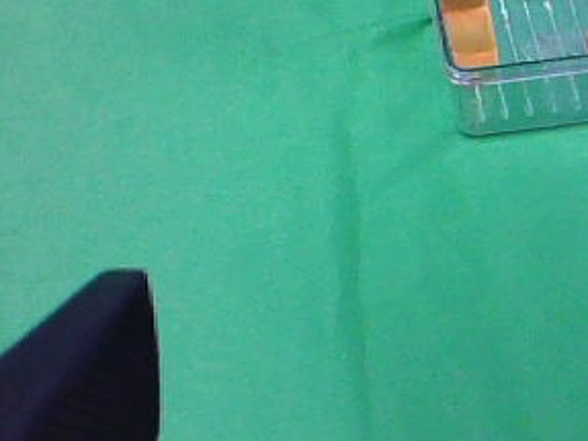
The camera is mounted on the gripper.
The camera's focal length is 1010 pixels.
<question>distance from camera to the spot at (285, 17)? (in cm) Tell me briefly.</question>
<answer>Roughly 49.3 cm.</answer>
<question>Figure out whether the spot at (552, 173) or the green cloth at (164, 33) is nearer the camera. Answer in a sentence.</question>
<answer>The spot at (552, 173) is closer to the camera.</answer>
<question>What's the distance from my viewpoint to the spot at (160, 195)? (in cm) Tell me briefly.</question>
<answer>Looks like 44.4 cm.</answer>
